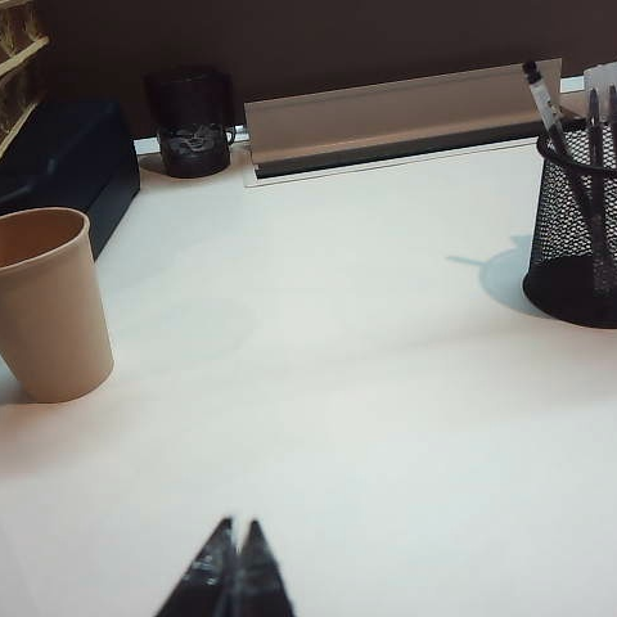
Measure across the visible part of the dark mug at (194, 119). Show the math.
True span ≈ 11.1 cm
Opposite edges: (183, 67), (207, 173)
Span in the image = √((207 - 183)² + (173 - 67)²) = 109 px
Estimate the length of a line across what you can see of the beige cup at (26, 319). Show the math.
True span ≈ 10.8 cm
Opposite edges: (8, 214), (40, 401)
Span in the image = √((40 - 8)² + (401 - 214)²) = 190 px
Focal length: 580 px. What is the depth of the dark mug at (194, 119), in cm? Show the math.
Depth = focal length · true span / span in the image = 580 · 11.1 / 109 = 59.1 cm
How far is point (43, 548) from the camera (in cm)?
25.7
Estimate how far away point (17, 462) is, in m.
0.302
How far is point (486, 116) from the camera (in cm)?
68.9
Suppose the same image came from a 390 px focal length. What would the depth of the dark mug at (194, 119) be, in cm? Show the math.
Depth = focal length · true span / span in the image = 390 · 11.1 / 109 = 39.7 cm
